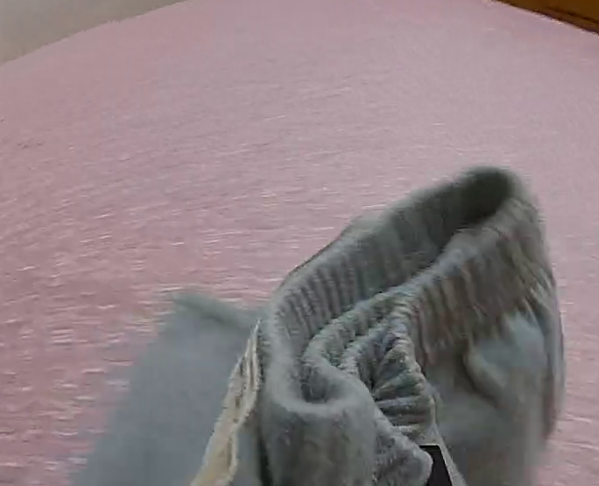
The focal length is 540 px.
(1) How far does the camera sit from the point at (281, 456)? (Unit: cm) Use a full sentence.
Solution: The distance between the lens and the point at (281, 456) is 8.8 cm.
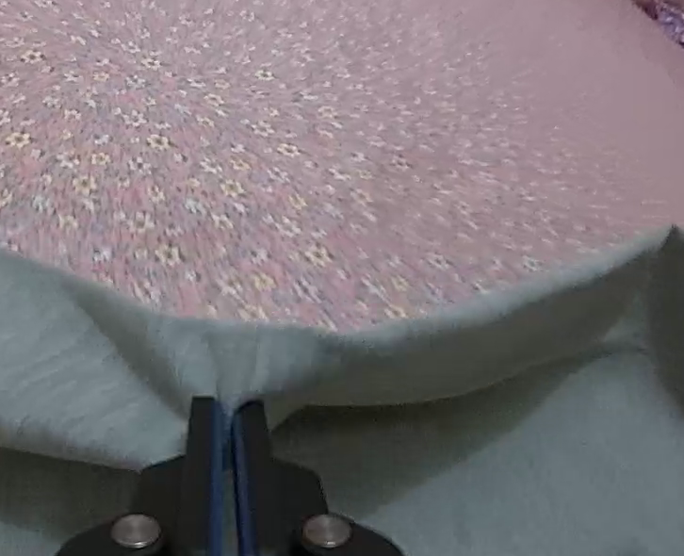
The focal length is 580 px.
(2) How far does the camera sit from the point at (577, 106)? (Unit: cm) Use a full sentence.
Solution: The distance between the lens and the point at (577, 106) is 48.1 cm.
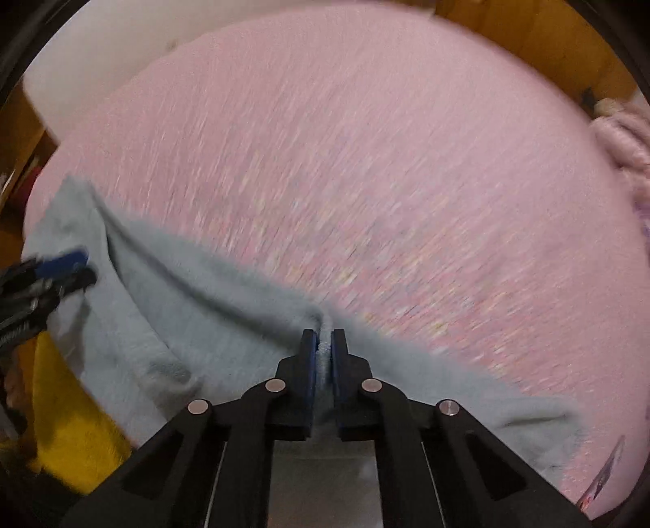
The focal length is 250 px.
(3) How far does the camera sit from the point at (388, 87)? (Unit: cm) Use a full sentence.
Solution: The distance between the lens and the point at (388, 87) is 26.0 cm.
